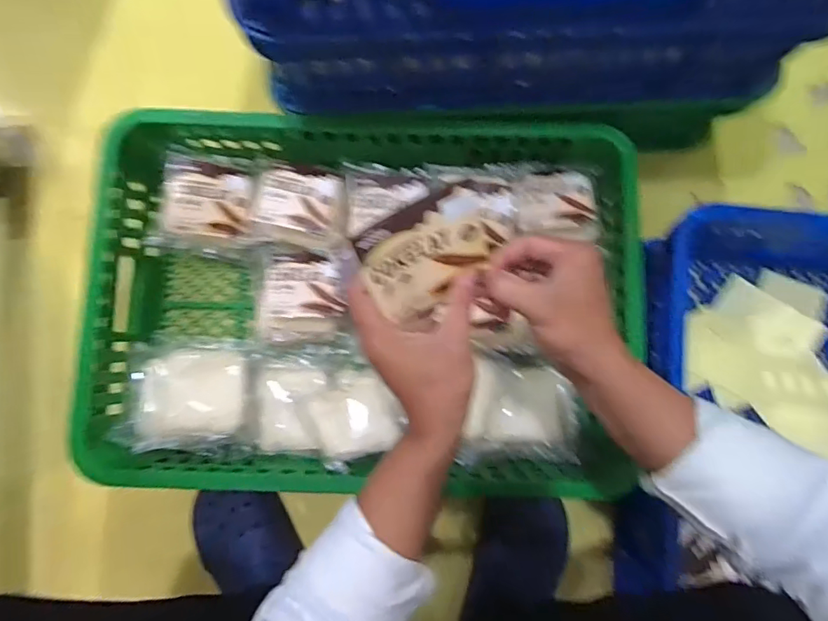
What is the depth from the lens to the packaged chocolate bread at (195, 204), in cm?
62.0
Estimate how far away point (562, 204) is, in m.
0.59
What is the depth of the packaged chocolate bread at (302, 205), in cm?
60.7
